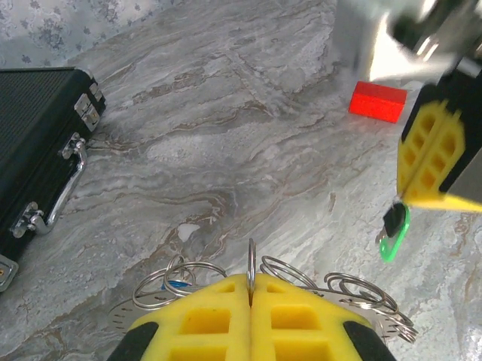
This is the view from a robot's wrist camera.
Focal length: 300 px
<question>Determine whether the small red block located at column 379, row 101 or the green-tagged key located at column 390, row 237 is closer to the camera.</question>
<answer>green-tagged key</answer>
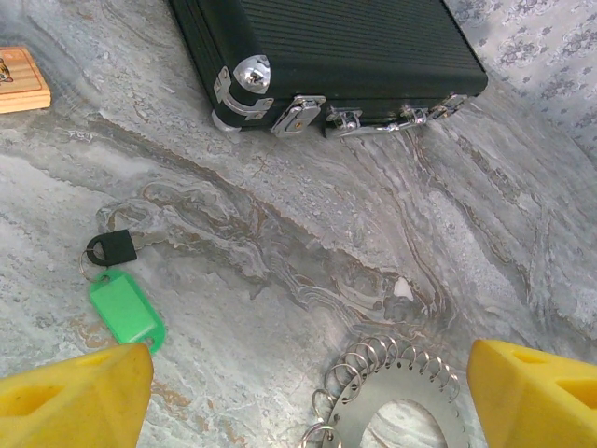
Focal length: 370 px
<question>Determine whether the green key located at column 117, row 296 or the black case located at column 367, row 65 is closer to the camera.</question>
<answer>green key</answer>
